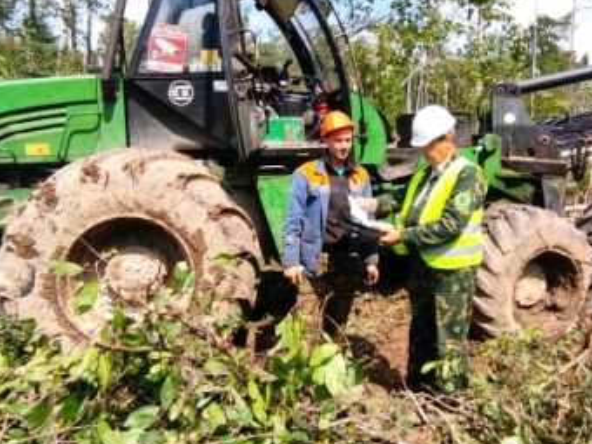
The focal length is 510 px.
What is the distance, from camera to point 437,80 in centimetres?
1321

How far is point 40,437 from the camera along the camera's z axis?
1.78m

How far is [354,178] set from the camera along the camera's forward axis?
3.19m

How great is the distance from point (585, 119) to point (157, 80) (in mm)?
3801

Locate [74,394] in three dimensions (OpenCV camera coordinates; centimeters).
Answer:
(-76, 58, 189)

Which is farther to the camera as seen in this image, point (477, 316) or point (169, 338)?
point (477, 316)

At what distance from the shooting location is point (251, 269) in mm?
3049

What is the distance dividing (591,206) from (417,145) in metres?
2.37

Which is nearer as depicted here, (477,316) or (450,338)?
(450,338)

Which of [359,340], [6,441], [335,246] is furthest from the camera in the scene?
[359,340]

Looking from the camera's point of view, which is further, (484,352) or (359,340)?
(359,340)

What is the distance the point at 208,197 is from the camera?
9.85 ft

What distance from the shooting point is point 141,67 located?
349 cm

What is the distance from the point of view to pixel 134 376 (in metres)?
2.00

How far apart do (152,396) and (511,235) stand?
2.46 metres

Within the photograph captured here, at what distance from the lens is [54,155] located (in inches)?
143

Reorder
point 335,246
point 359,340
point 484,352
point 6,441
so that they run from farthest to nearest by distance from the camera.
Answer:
point 359,340 > point 335,246 > point 484,352 > point 6,441

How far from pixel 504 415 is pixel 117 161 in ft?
7.70

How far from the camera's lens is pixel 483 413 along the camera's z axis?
224 centimetres

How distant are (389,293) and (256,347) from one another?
141cm

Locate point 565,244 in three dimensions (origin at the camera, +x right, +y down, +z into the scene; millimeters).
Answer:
(1851, 147, 3443)

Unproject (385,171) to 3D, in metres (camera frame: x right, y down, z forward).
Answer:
(0.75, -0.43, 4.17)

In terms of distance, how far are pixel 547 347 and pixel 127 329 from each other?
6.43ft
